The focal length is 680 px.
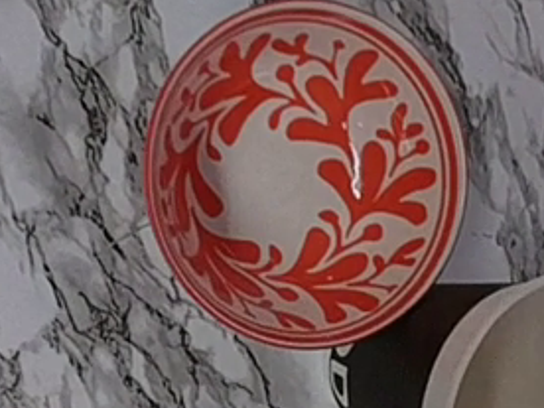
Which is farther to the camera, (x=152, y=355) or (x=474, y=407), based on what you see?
(x=152, y=355)

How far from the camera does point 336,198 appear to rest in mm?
267

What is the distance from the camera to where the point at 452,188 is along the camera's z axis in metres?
0.24

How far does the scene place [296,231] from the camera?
26.2 cm

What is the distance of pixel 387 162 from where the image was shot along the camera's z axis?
0.855 ft

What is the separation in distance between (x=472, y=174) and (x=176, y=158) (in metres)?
0.15

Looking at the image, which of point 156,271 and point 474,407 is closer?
point 474,407

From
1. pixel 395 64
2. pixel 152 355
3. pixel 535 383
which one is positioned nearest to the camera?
pixel 535 383

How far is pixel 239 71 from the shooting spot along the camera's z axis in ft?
0.79

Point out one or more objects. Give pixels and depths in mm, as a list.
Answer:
- black paper cup (533, 397): 214 mm

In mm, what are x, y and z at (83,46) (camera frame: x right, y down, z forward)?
(-73, -59, 249)

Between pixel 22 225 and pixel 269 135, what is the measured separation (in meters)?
0.10

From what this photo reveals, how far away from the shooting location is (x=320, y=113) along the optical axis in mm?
262

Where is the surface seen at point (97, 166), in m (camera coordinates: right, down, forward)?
(-0.066, -0.013, 0.252)

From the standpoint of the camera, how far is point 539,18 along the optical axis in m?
0.32

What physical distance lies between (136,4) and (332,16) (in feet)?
0.27

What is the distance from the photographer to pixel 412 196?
0.826 ft

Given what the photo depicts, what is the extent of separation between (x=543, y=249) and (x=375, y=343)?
138 mm
